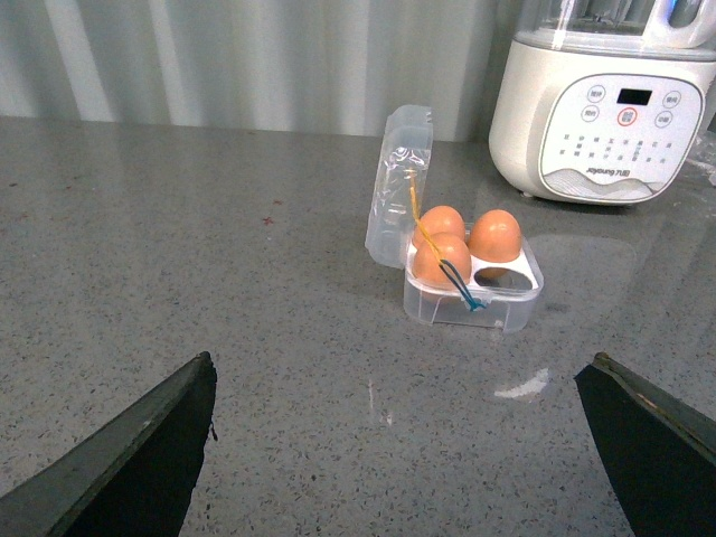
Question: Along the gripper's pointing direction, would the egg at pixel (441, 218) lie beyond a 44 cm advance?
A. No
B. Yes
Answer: A

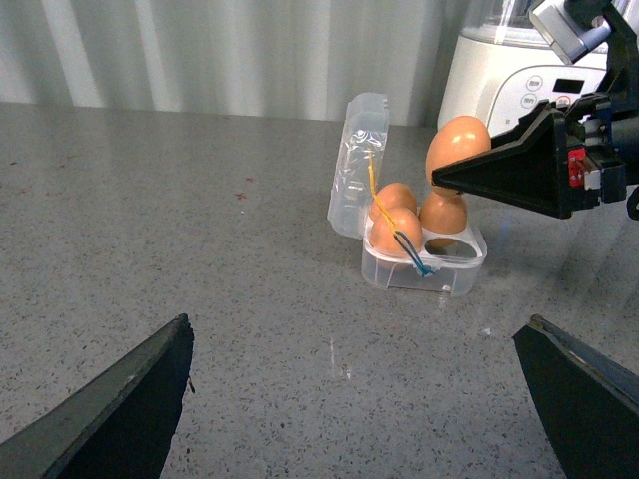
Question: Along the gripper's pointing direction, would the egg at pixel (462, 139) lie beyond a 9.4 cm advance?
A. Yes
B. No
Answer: A

